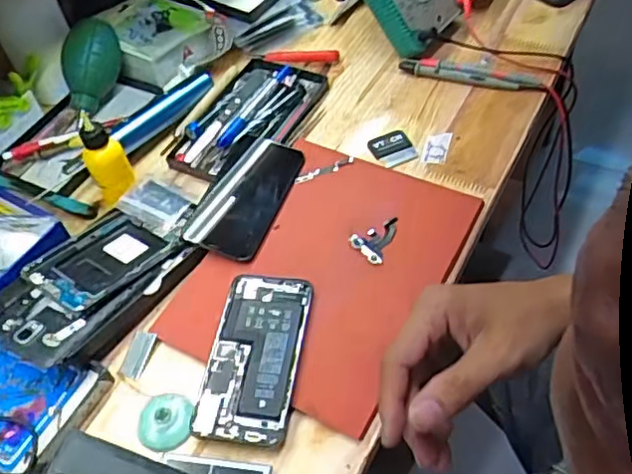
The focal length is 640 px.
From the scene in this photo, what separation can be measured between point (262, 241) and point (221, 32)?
0.940 feet

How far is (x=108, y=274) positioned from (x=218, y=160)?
167 millimetres

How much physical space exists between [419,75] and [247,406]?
411mm

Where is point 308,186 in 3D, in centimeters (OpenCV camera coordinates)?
(-0.7, -4.7, 59.8)

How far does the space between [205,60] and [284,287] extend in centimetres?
32.1

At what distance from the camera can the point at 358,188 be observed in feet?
1.953

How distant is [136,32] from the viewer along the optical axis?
72.1 cm

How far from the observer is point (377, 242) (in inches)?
21.89

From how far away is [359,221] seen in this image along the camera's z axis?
0.573 m

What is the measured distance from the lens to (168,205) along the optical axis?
59.7 centimetres

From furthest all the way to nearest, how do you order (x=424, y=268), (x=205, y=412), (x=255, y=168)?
(x=255, y=168), (x=424, y=268), (x=205, y=412)

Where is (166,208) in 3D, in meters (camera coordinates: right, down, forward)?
(-0.139, -0.026, 0.596)

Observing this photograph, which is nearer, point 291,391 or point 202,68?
point 291,391

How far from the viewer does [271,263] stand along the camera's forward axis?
549 millimetres

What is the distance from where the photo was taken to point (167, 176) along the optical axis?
2.103ft

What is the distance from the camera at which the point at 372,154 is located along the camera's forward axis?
629 millimetres

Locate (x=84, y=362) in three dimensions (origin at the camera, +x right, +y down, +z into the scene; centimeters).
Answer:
(-18.4, 10.0, 50.6)

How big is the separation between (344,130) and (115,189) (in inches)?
9.21

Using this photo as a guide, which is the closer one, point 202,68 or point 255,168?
point 255,168

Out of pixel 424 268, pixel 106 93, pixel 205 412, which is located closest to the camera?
pixel 205 412

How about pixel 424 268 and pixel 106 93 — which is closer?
pixel 424 268

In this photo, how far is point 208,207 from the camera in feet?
1.923

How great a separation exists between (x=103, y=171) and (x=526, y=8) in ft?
1.700
